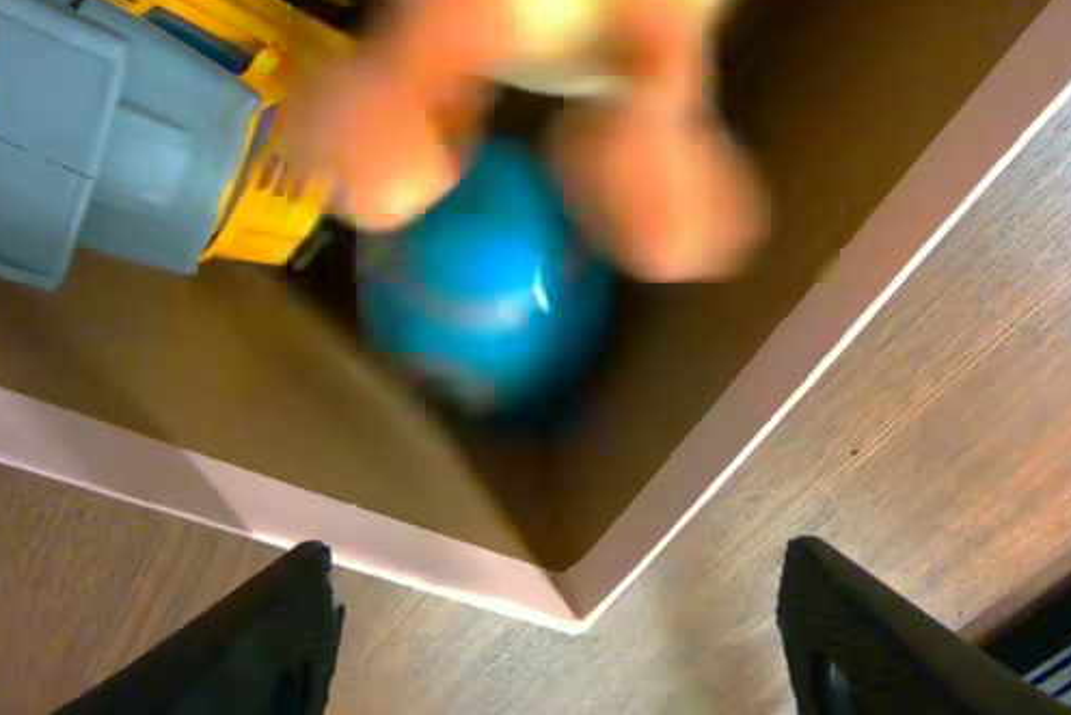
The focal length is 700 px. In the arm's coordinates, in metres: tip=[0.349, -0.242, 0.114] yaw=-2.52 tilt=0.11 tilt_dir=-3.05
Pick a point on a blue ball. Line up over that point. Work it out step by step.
Blue ball: pixel (489, 303)
Going straight down, the gripper lands at: (534, 328)
Gap right in the picture ≈ -0.010 m
Gap up in the picture ≈ 0.007 m
Picture right, in the arm's axes = (cos(yaw), sin(yaw)) = (cos(-2.52), sin(-2.52)) = (-0.813, -0.582)
Picture up, in the arm's axes = (-sin(yaw), cos(yaw)) = (0.582, -0.813)
Move = gap right · picture right + gap up · picture up = -0.010 · (-0.813, -0.582) + 0.007 · (0.582, -0.813) = (0.012, 0.000) m
Goal = tip + move = (0.349, -0.242) + (0.012, 0.000) = (0.361, -0.242) m
Length of the move = √(0.012² + 0.000²) = 0.012 m
Lined up already (within 0.02 m)? 0.012 < 0.02, so yes
